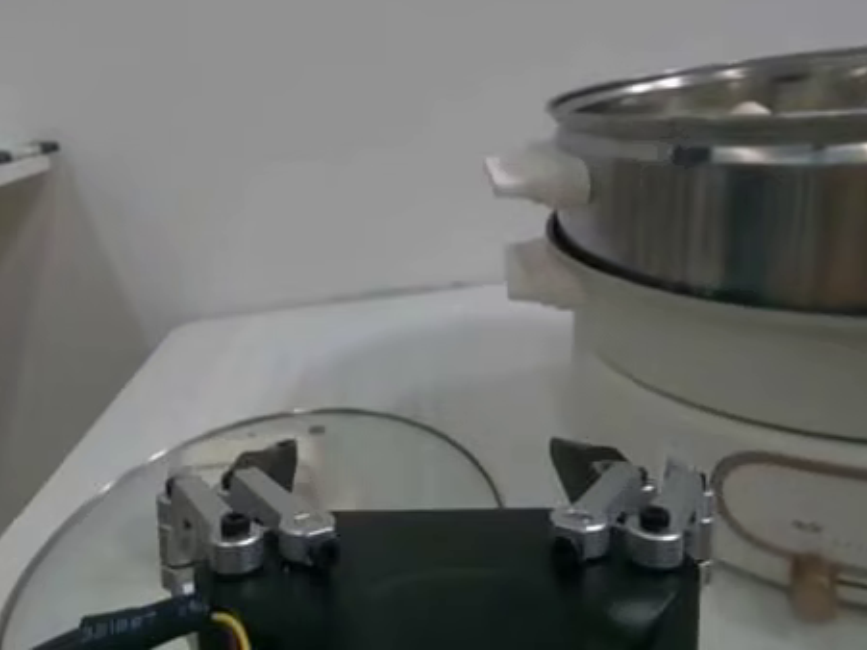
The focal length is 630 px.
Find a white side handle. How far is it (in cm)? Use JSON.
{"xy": [537, 174], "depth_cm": 31.4}
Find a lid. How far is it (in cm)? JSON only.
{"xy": [379, 462], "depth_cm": 42.9}
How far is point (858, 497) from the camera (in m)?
0.254
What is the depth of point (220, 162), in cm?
67.9
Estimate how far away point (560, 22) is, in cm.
61.8
